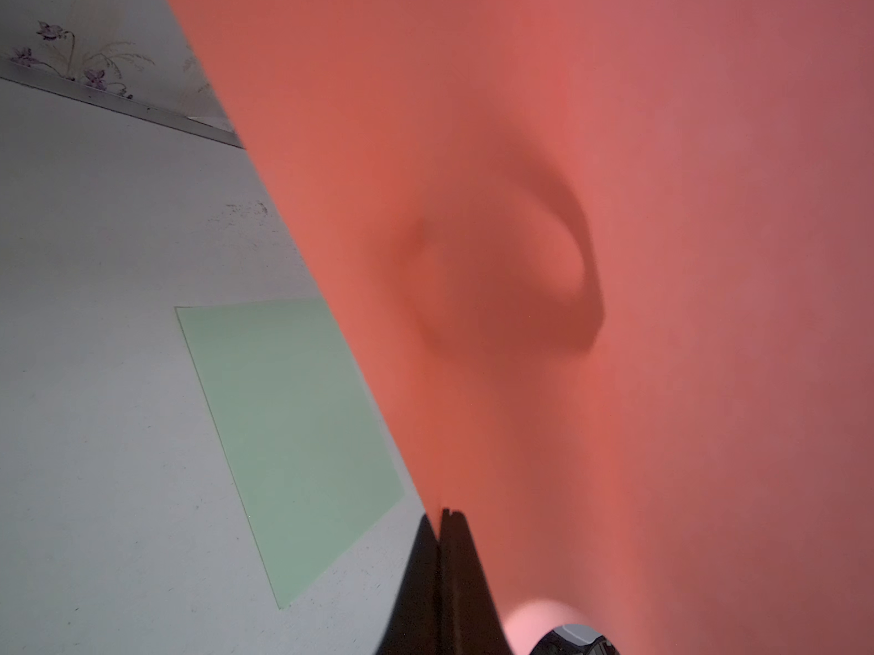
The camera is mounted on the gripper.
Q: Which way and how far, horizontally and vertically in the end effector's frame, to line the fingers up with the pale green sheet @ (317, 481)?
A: left 5.9 inches, down 10.5 inches
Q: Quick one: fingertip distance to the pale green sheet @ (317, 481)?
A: 15.4 inches
